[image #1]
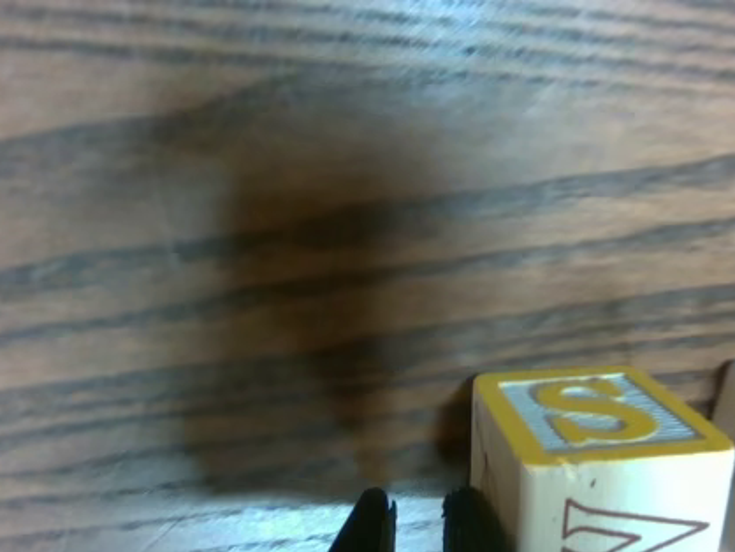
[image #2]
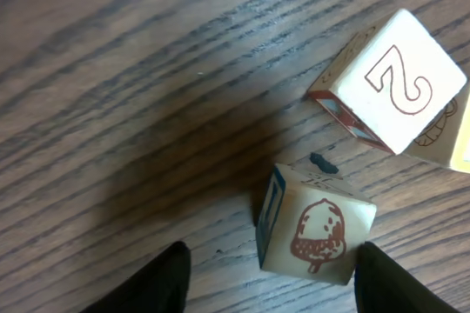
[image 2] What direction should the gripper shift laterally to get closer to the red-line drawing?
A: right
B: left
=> A
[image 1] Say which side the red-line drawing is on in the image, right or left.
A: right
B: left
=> A
